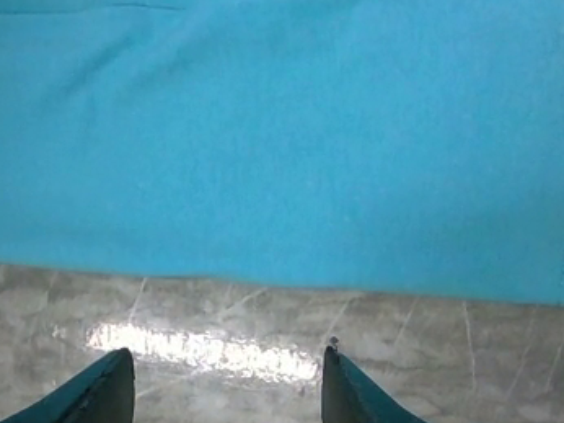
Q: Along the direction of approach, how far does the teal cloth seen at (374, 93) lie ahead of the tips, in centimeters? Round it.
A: 11
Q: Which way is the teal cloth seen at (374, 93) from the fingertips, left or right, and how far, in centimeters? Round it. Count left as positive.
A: -5
